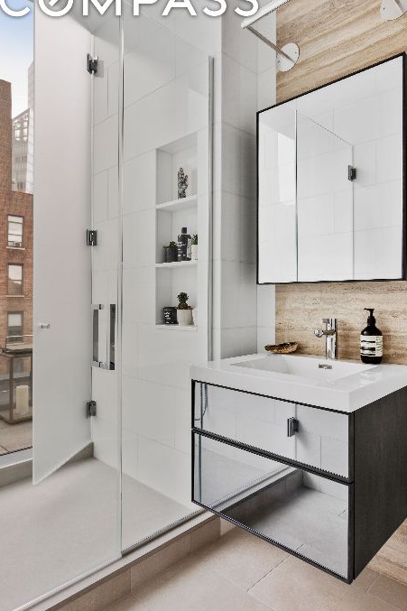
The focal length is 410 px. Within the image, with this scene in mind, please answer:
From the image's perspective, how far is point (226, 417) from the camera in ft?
4.83

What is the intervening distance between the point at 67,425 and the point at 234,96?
1.69 meters

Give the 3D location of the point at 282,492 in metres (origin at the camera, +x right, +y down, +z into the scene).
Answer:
(0.25, 0.59, 1.32)

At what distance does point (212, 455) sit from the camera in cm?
153

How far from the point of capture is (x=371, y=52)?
161 centimetres

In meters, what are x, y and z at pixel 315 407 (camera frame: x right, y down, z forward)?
(0.33, 0.30, 1.23)

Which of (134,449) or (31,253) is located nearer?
(134,449)

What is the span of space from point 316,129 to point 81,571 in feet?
6.18

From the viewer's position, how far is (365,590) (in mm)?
1550

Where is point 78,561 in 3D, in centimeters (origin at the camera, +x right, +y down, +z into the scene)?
(-46, 94, 154)

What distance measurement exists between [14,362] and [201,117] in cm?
157

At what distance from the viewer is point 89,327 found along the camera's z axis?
5.90 ft

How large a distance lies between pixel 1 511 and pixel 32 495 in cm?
13

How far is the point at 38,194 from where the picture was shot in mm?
1807

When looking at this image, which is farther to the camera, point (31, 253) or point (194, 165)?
point (31, 253)

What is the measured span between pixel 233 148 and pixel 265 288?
666 mm

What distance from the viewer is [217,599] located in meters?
1.49

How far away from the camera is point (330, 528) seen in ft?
3.99

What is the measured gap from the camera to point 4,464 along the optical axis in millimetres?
2111

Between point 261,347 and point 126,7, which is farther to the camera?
point 261,347

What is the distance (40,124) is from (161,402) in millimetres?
1316
